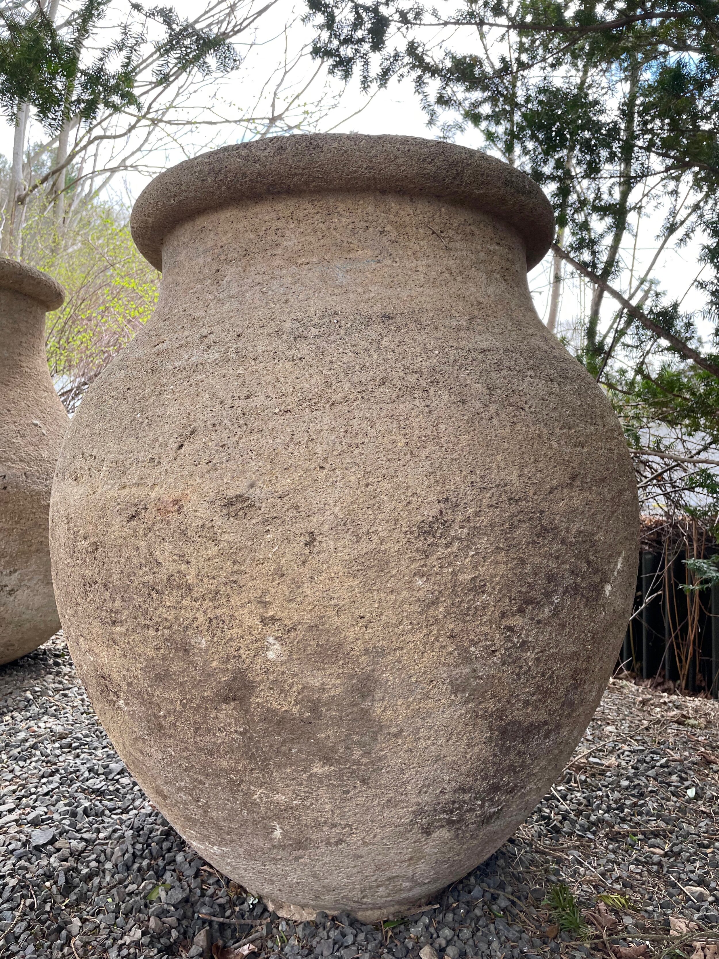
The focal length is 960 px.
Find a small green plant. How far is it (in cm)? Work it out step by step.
Pixel: (567, 911)
Edge pixels: (552, 886), (583, 938)
Span in pixels = sqrt((583 - 552)^2 + (938 - 886)^2) = 61 px
Real span: about 9.1 cm
Distance from the camera = focal length * real span / span in pixels = 960 * 9.1 / 61 = 143.2 cm
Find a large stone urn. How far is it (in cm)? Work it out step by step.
Pixel: (344, 521)
Edge pixels: (338, 135), (344, 906)
Span in pixels = sqrt((344 - 338)^2 + (906 - 135)^2) = 771 px
Real span: about 100.5 cm
Distance from the camera = focal length * real span / span in pixels = 960 * 100.5 / 771 = 125.1 cm
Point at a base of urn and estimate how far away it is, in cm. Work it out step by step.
Pixel: (357, 913)
Edge pixels: (270, 911), (426, 907)
Span in pixels = sqrt((426 - 270)^2 + (911 - 907)^2) = 156 px
Real span: about 23.0 cm
Distance from the camera = focal length * real span / span in pixels = 960 * 23.0 / 156 = 141.5 cm
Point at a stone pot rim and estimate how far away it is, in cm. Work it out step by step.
Pixel: (343, 177)
Edge pixels: (145, 188), (533, 182)
Span in pixels = sqrt((533 - 145)^2 + (188 - 182)^2) = 388 px
Real span: about 55.1 cm
Distance from the camera = focal length * real span / span in pixels = 960 * 55.1 / 388 = 136.3 cm
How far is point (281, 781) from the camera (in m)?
1.223
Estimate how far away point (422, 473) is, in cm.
118.0
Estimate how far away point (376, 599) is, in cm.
115.8
